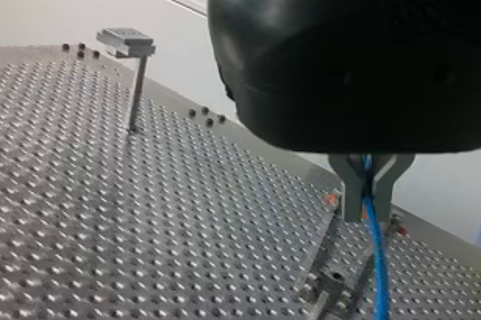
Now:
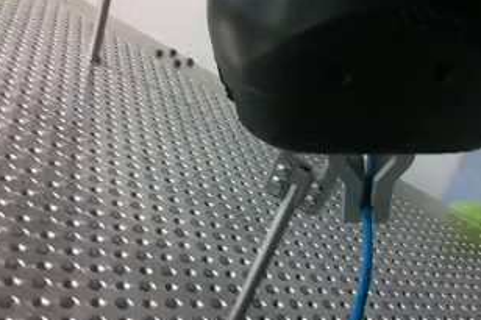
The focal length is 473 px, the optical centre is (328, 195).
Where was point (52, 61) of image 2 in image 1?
[92, 135]
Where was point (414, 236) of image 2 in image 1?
[449, 289]
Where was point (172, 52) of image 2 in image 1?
[204, 110]
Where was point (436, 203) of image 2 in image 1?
[470, 249]
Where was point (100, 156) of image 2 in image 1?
[141, 235]
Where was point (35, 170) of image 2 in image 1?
[82, 258]
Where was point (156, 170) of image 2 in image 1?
[194, 244]
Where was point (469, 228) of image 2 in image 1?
out of view
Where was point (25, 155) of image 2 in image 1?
[73, 242]
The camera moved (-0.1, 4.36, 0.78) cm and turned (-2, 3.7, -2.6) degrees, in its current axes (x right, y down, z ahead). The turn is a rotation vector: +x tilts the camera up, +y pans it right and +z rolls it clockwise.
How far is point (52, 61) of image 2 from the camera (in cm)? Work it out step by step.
Match in image 1: (92, 135)
Lens distortion: small
Corrected for the turn = (92, 135) rotated by (2, -3.7, 2.6) degrees = (55, 104)
Disparity in y = 104 - 61 = 43 px
Pixels from centre = 104 - 195 = -91 px
Depth = (focal length * move down - pixels from centre * move ahead) / disparity = (473 * 4.36 - (-91) * 0.78) / 43 = (2062.28 - (-70.98)) / 43 = 2133.26 / 43 = 49.6 cm
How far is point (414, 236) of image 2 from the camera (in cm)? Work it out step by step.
Match in image 1: (449, 289)
Lens distortion: small
Corrected for the turn = (449, 289) rotated by (2, -3.7, 2.6) degrees = (412, 275)
Disparity in y = 275 - 236 = 39 px
Pixels from centre = 275 - 195 = 80 px
Depth = (focal length * move down - pixels from centre * move ahead) / disparity = (473 * 4.36 - 80 * 0.78) / 39 = (2062.28 - 62.4) / 39 = 1999.88 / 39 = 51.3 cm
